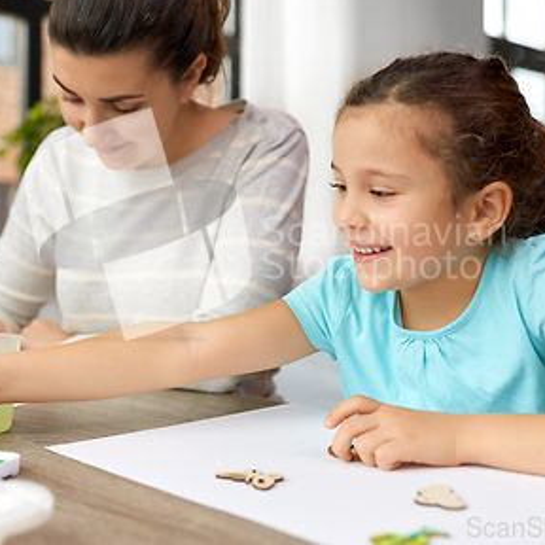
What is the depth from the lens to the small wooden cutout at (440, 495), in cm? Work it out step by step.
Opposite edges: (414, 497), (466, 505)
Real size parallel to the image plane ≈ 3.9 cm
Apparent size = √((466 - 414)² + (505 - 497)²) = 53 px
Focal length ≈ 790 px
Distance from the camera = focal length · real size / apparent size = 790 · 3.9 / 53 = 58.1 cm
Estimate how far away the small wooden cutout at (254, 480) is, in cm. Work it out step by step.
Opposite edges: (216, 473), (275, 484)
Real size parallel to the image plane ≈ 4.8 cm
Apparent size = √((275 - 216)² + (484 - 473)²) = 60 px
Distance from the camera = focal length · real size / apparent size = 790 · 4.8 / 60 = 63.2 cm
